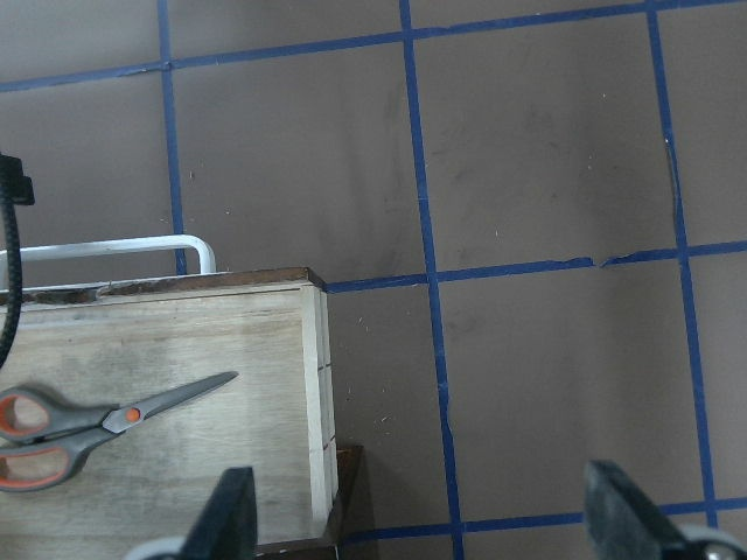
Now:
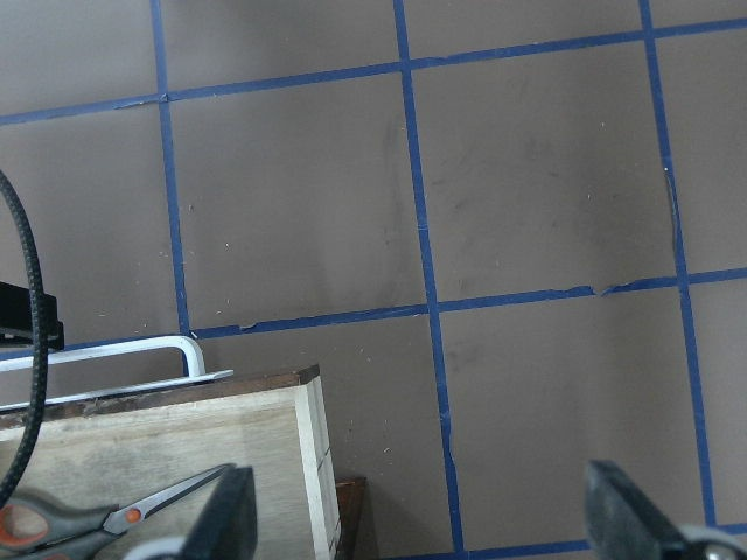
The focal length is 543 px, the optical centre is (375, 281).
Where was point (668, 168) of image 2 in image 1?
[669, 140]
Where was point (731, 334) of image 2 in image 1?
[731, 307]
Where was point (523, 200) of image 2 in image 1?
[524, 170]
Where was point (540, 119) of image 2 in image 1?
[542, 90]
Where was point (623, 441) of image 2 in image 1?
[622, 413]
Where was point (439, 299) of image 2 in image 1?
[438, 268]
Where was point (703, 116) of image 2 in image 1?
[704, 88]
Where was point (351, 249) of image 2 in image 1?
[351, 217]
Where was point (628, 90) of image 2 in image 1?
[630, 62]
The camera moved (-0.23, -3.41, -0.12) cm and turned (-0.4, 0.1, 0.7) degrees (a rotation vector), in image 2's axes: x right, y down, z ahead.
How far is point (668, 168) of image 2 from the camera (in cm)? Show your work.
In image 1: (669, 140)
Lens distortion: small
Corrected for the turn = (669, 140) rotated by (0.4, -0.1, -0.7) degrees = (667, 132)
Parallax in y = 132 - 168 = -36 px
Pixels from centre = 132 - 281 = -149 px
Depth = (focal length * move down - pixels from centre * move ahead) / parallax = (543 * (-3.41) - (-149) * (-0.12)) / (-36) = (-1851.63 - 17.88) / (-36) = -1869.51 / (-36) = 51.9 cm
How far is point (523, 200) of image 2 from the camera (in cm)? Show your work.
In image 1: (524, 170)
Lens distortion: small
Corrected for the turn = (524, 170) rotated by (0.4, -0.1, -0.7) degrees = (522, 164)
Parallax in y = 164 - 200 = -36 px
Pixels from centre = 164 - 281 = -117 px
Depth = (focal length * move down - pixels from centre * move ahead) / parallax = (543 * (-3.41) - (-117) * (-0.12)) / (-36) = (-1851.63 - 14.04) / (-36) = -1865.67 / (-36) = 51.8 cm
